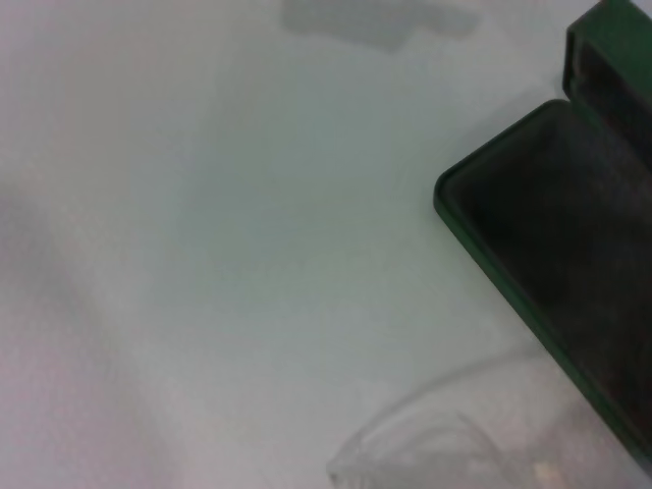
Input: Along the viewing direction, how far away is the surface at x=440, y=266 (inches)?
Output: 9.5 in
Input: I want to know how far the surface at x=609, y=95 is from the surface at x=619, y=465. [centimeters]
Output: 12.6 cm
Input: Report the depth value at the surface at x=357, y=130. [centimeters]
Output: 26.2 cm
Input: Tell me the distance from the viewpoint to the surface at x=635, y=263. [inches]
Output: 9.0 in
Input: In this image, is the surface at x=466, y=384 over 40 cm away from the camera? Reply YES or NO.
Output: NO
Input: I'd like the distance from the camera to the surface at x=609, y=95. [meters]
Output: 0.199 m
